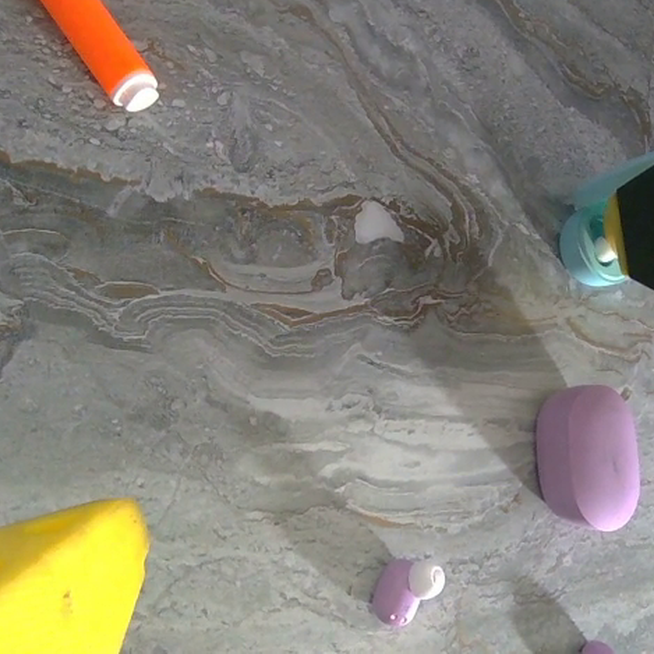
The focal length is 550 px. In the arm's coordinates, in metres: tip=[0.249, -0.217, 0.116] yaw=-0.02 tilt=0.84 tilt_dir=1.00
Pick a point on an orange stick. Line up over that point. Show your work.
Orange stick: at (84, 18)
Going straight down, the gripper lands at: (258, 492)
Error right in the image ≈ -0.068 m
Error up in the image ≈ 0.143 m
Image right, in the arm's axes = (cos(yaw), sin(yaw)) = (cos(-0.02), sin(-0.02)) = (1.000, -0.020)
Image up, in the arm's axes = (-sin(yaw), cos(yaw)) = (0.020, 1.000)
Move = error right × image right + error up × image up = -0.068 × (1.000, -0.020) + 0.143 × (0.020, 1.000) = (-0.065, 0.144) m
Goal = tip + move = (0.249, -0.217) + (-0.065, 0.144) = (0.184, -0.073) m
Length of the move = √((-0.065)² + 0.144²) = 0.158 m
Lined up to begin with (within 0.02 m)? 0.158 ≥ 0.02, so no
